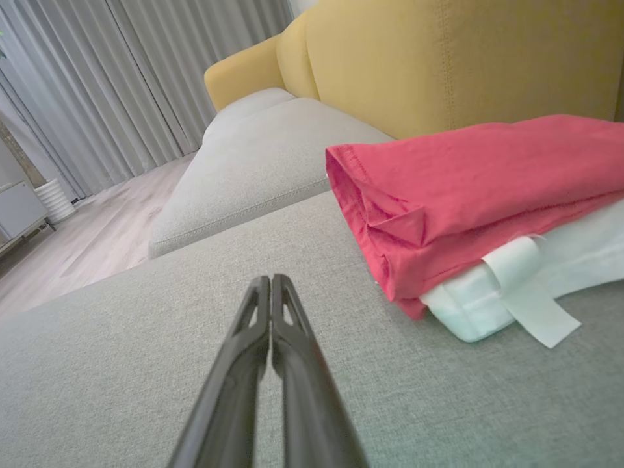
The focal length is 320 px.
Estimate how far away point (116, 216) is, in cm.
236.6
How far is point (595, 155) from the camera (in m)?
0.173
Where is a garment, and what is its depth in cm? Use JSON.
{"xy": [447, 192], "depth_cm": 18.5}
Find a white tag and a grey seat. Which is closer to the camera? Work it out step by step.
White tag: at (514, 260), depth: about 16.2 cm
Grey seat: at (60, 390), depth: about 25.7 cm
Depths: 16.2 < 25.7
Closer to the camera: white tag
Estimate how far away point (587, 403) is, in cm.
13.0
